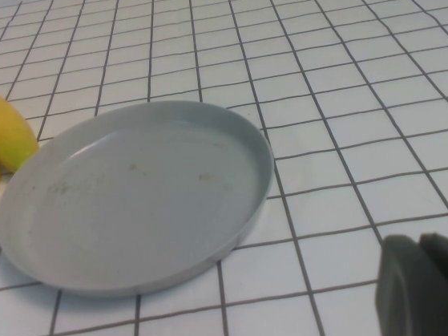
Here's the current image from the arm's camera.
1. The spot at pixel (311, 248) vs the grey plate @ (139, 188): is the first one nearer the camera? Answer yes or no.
Yes.
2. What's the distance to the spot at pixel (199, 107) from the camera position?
15.7 inches.
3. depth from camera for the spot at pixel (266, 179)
12.9 inches.
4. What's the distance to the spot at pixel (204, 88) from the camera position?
18.0 inches.
